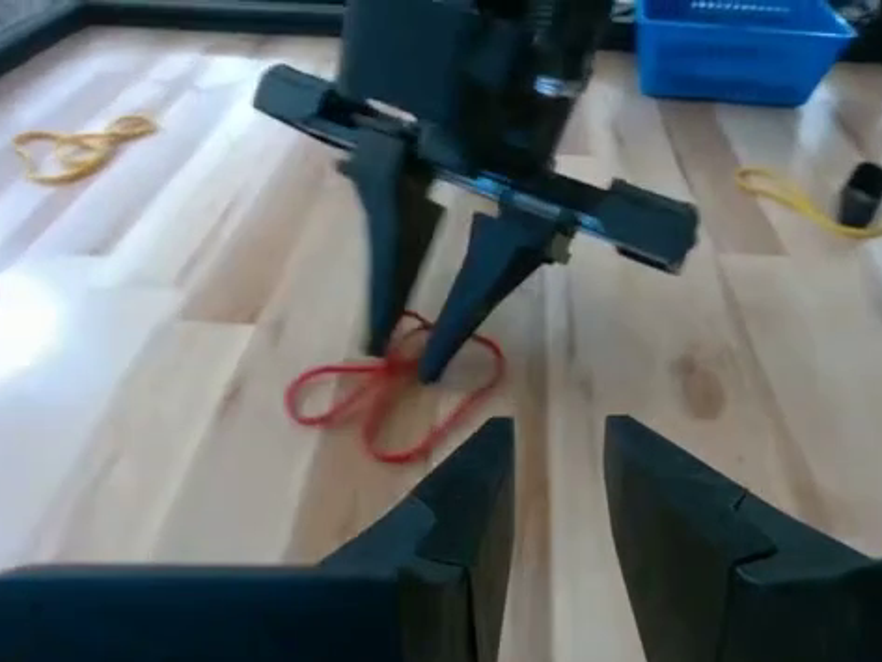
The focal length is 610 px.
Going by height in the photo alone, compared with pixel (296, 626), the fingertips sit higher.
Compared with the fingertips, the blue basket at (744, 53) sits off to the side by 16 cm to the right.
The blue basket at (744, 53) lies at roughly 43 cm from the camera.
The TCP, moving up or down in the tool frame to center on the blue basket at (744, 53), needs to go 10 cm up.
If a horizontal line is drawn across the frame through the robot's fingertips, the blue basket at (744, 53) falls above it.
